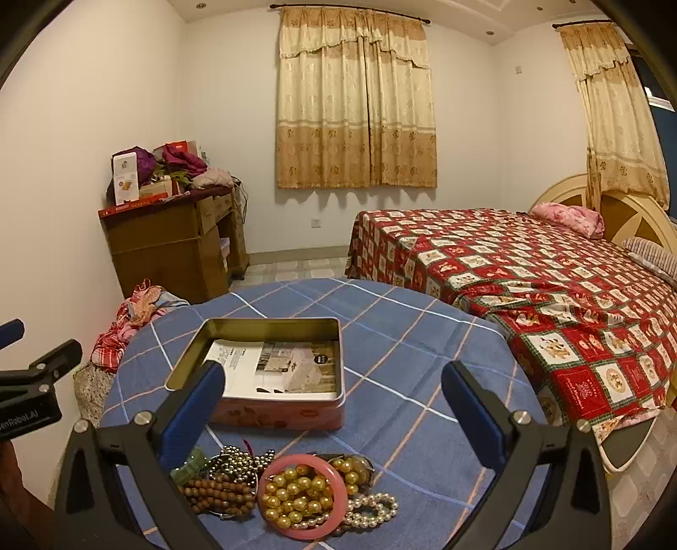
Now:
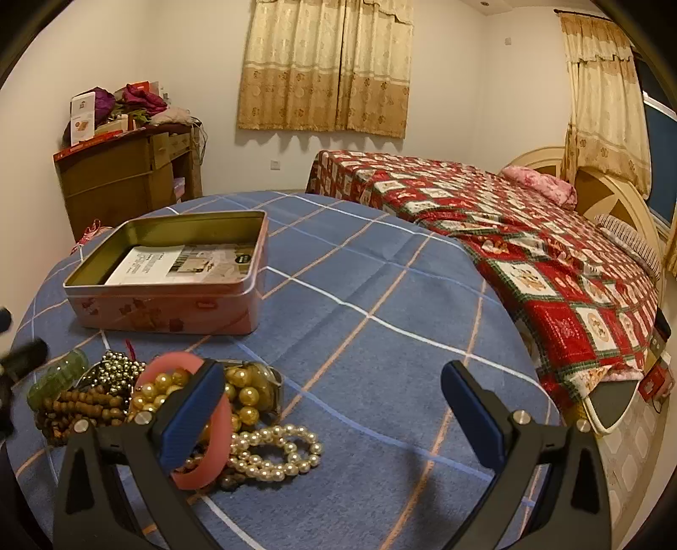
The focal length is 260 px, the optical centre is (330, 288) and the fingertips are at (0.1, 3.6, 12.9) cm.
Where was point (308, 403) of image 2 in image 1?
[388, 477]
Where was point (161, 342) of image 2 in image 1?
[267, 436]
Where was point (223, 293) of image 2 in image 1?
[324, 406]
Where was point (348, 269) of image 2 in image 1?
[407, 366]
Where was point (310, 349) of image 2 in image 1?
[386, 438]
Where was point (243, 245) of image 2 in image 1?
[318, 344]
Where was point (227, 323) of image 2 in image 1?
[323, 423]
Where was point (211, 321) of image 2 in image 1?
[311, 422]
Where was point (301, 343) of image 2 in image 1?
[379, 434]
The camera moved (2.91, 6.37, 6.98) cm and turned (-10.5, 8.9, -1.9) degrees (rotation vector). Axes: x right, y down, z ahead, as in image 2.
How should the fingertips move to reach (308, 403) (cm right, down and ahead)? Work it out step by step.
In image 1: (388, 477)
Lens distortion: too large to triangulate
Depth ≈ 14.9 cm
Right of the camera ≈ -1.3 cm
Down from the camera ≈ 7.1 cm
From the fingertips = (right, down, depth) - fingertips = (-1.3, 7.1, 14.9) - (0.1, 3.6, 12.9) = (-1.4, 3.5, 2.0) cm
Between the fingers? no
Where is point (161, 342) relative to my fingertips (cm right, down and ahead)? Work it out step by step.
In image 1: (267, 436)
Lens distortion: too large to triangulate
Depth ≈ 17.2 cm
Right of the camera ≈ -13.5 cm
Down from the camera ≈ 4.4 cm
From the fingertips = (right, down, depth) - fingertips = (-13.5, 4.4, 17.2) - (0.1, 3.6, 12.9) = (-13.6, 0.8, 4.3) cm
Between the fingers? no
